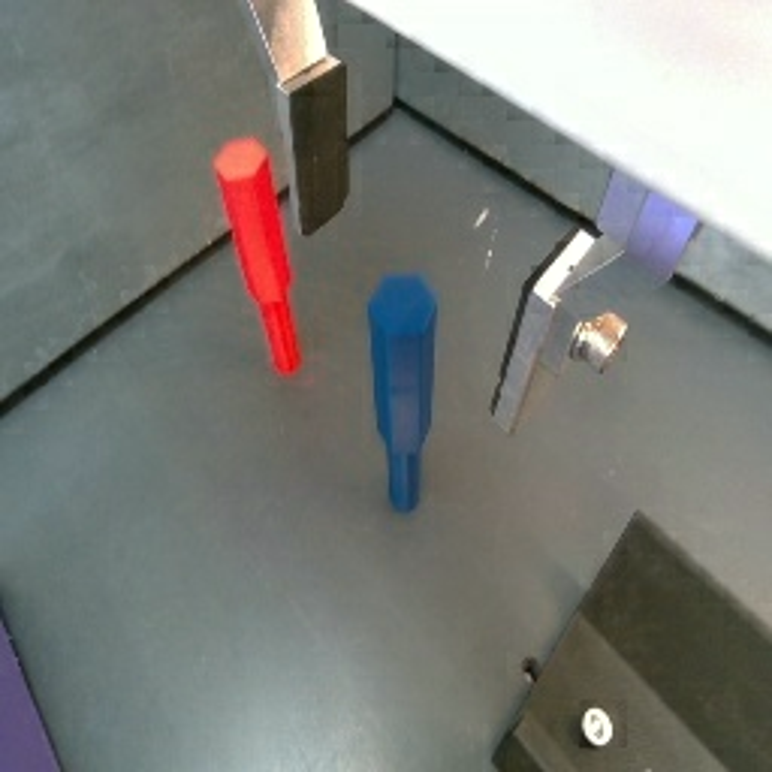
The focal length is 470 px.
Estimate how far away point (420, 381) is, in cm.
16.4
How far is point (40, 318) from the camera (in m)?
0.27
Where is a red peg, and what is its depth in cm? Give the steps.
Location: (242, 167)
Edges: (241, 261), (285, 250)
Apparent size = sqrt((285 - 241)^2 + (261 - 250)^2) = 45 px
Actual size ≈ 2.0 cm
Distance = focal length * actual size / apparent size = 470 * 2.0 / 45 = 20.9 cm
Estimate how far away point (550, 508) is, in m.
0.23
